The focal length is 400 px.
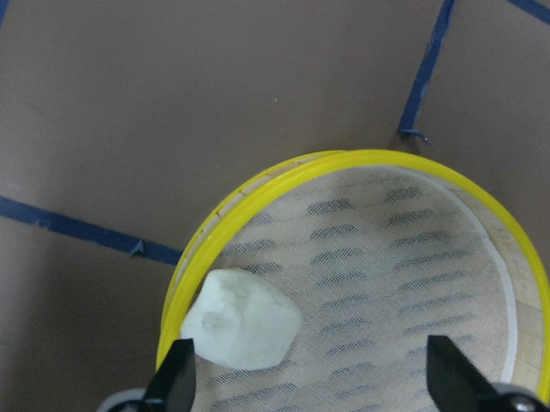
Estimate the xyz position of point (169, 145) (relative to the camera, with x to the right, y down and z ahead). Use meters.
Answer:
(-0.063, -0.036, 0.232)

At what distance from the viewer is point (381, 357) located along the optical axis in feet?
0.794

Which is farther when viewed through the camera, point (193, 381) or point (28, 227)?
point (28, 227)

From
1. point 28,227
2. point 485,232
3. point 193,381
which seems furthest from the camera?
point 485,232

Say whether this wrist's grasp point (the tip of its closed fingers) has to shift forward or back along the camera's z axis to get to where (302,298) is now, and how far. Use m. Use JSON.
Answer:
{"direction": "forward", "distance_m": 0.066}

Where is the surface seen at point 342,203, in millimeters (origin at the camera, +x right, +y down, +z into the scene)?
(37, -2, 224)

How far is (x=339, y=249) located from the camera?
22.9cm

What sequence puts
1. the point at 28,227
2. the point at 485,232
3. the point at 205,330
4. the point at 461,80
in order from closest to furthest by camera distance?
the point at 205,330, the point at 28,227, the point at 485,232, the point at 461,80

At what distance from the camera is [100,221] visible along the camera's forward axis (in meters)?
0.227

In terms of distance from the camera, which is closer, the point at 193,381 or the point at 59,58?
the point at 193,381

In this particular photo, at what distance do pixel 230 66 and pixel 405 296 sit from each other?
173 mm

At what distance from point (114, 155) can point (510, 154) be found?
265 mm

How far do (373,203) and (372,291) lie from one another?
53 mm

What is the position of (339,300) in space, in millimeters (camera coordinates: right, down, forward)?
(36, 54, 233)

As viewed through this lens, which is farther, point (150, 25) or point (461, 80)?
point (461, 80)

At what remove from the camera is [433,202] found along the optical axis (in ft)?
0.776

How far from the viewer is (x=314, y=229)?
223 mm

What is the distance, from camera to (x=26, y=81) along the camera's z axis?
213 millimetres

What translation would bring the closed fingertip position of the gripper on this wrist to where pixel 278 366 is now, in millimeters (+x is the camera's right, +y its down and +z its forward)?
(-12, 33, 66)

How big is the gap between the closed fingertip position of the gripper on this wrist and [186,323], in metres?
0.061

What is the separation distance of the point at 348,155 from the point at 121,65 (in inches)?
5.38

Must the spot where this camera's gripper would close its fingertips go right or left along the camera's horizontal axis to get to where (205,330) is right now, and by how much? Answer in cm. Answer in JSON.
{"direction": "left", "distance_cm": 4.8}

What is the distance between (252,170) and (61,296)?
13.1 cm

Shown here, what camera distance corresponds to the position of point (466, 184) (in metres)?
0.216

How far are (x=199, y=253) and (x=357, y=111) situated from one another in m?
0.141

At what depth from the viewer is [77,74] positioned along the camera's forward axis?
0.219 m

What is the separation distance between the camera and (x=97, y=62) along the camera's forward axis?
0.220 metres
